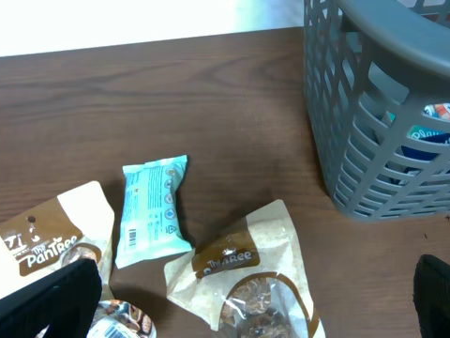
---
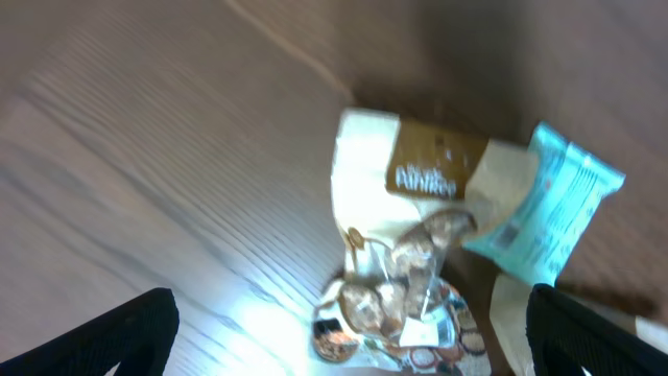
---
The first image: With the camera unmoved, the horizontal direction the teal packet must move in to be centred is right.
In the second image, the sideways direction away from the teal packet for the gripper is left.
